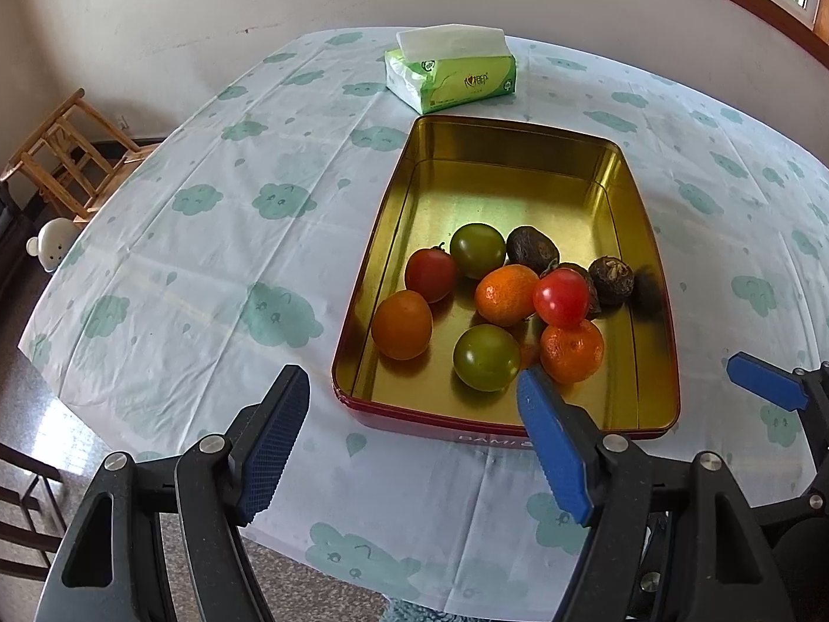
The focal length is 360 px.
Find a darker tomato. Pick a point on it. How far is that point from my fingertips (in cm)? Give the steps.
Where the fingertips would meet: pixel (411, 370), depth: about 13.1 cm
Darker tomato: pixel (431, 275), depth: about 21.7 cm
Ahead = object depth - fingertip depth = 21.7 - 13.1 = 8.6 cm
Right of the fingertips: about 1.2 cm
Down from the fingertips: about -3.5 cm
Distance = sqrt(ahead^2 + right^2 + down^2) = sqrt(8.6^2 + 1.2^2 + (-3.5)^2) = 9.4 cm
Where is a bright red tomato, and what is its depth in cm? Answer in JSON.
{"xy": [562, 298], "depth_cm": 17.5}
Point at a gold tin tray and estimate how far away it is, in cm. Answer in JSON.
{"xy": [509, 183], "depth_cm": 29.8}
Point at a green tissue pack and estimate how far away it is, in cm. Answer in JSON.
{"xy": [450, 66], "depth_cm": 34.0}
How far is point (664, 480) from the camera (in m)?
0.060
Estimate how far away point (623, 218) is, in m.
0.247
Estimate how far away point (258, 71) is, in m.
0.508
